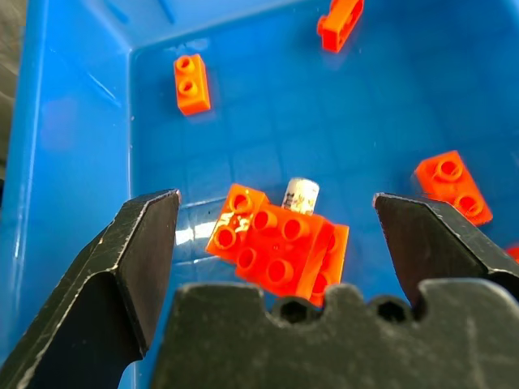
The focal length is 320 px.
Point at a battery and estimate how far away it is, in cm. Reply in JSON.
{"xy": [302, 192], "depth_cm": 13.7}
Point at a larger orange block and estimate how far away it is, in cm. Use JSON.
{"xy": [193, 100], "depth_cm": 17.1}
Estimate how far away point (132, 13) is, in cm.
18.1
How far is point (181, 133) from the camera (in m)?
0.178
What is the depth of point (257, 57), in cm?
18.5
